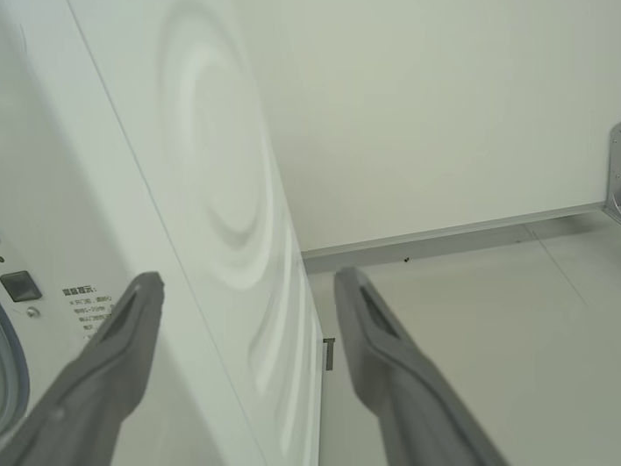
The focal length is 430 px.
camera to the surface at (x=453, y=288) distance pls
0.91 m
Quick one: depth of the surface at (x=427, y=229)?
0.95 m
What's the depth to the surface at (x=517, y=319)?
0.80 m
